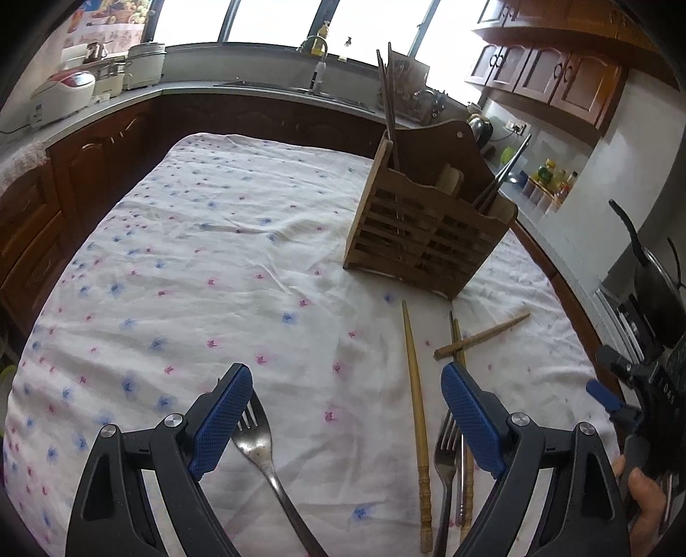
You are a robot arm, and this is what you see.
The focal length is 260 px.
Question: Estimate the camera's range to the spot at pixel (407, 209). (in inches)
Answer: 9.0

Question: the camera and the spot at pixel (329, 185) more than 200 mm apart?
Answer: Yep

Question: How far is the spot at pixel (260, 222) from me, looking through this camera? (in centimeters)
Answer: 28.9

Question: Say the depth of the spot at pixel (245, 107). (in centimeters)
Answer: 91.6

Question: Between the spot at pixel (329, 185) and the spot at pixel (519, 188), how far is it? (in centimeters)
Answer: 111.3

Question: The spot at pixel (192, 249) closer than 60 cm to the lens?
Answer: Yep

